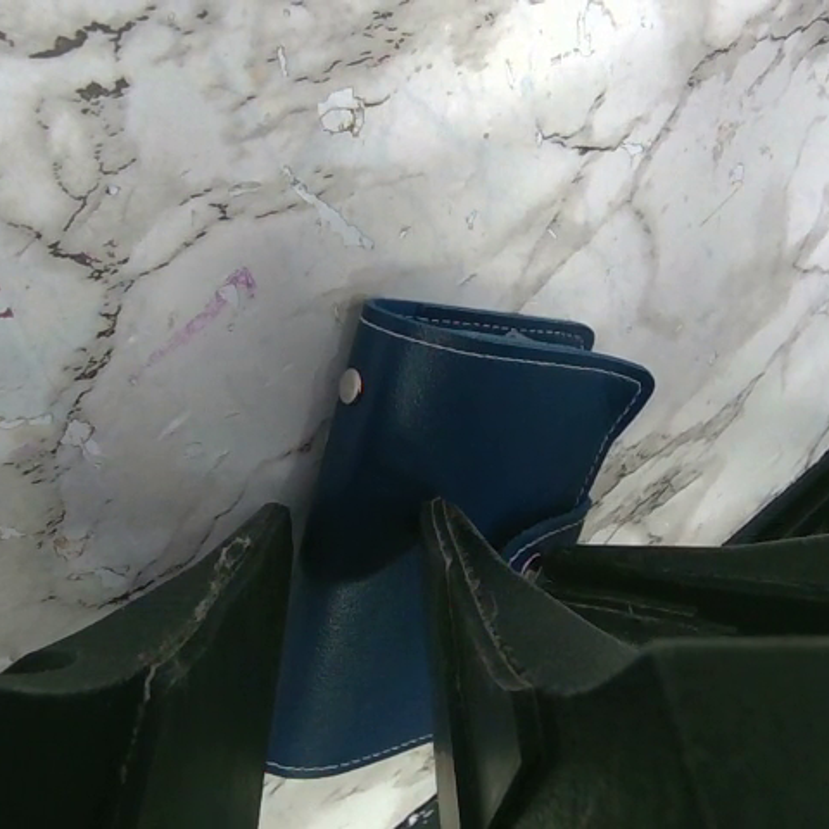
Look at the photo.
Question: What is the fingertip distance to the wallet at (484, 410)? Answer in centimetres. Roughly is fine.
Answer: 3 cm

